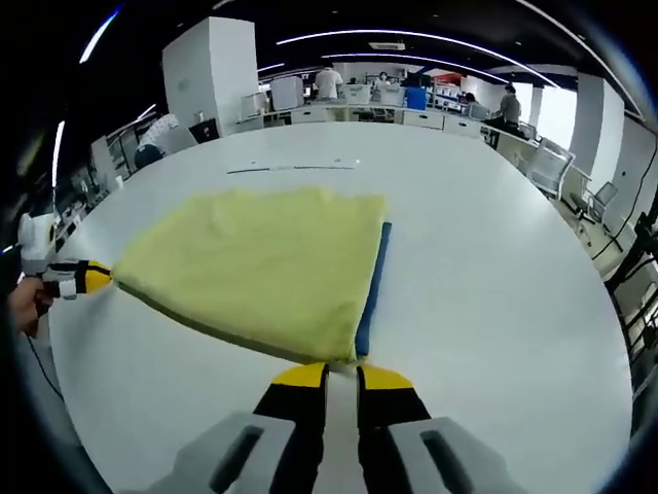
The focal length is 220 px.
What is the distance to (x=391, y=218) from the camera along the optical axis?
0.24 metres

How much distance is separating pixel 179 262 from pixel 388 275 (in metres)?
0.23

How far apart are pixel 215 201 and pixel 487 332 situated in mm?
385

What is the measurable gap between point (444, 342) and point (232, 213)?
0.922 feet

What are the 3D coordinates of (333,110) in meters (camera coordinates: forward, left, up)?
(1.949, 0.056, 1.687)

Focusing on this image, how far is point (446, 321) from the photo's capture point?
0.463 ft

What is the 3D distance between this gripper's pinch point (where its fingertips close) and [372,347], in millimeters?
12

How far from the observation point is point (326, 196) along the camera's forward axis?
0.903 ft

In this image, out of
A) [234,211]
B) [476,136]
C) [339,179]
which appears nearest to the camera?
[234,211]

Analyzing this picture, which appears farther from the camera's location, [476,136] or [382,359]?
[476,136]

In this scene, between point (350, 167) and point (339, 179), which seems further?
point (350, 167)

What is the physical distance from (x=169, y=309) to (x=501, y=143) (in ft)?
12.07

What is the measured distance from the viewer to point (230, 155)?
53.8cm

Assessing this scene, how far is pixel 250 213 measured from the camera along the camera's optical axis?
0.842 feet

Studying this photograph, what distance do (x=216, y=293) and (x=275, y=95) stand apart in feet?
8.01

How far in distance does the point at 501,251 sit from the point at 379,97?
2260 millimetres

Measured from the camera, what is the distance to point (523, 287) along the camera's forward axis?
153mm

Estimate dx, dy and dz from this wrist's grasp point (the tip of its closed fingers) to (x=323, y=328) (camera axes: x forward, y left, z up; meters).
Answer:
(0.007, 0.021, 0.014)

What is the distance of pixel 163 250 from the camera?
0.22 metres

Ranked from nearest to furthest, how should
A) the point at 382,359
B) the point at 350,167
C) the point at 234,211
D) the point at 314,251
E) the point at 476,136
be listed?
the point at 382,359, the point at 314,251, the point at 234,211, the point at 350,167, the point at 476,136

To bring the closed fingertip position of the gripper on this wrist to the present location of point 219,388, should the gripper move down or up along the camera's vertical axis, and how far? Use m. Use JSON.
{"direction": "down", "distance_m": 0.028}

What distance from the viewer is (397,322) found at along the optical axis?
14.5 cm

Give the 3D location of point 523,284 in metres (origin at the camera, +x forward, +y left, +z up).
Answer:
(0.156, -0.183, -0.020)

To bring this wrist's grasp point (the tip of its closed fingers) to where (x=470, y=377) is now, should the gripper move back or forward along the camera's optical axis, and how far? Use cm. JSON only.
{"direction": "back", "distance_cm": 1.9}

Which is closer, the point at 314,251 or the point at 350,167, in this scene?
the point at 314,251

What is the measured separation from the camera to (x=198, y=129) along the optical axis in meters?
1.74

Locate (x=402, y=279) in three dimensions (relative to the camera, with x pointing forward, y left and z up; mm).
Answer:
(173, -52, -13)
